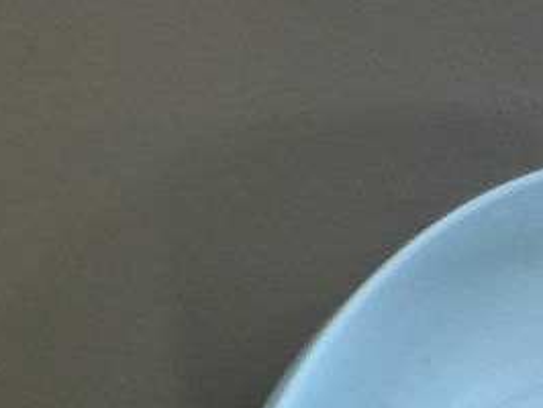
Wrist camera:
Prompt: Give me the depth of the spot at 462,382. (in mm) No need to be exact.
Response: 194mm

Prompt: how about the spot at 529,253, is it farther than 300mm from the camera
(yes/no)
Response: no

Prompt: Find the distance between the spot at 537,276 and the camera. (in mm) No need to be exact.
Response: 199mm

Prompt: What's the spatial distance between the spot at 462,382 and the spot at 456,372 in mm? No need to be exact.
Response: 3mm

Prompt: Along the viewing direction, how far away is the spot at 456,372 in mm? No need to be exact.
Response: 193mm

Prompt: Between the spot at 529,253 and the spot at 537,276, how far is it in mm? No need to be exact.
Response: 6mm

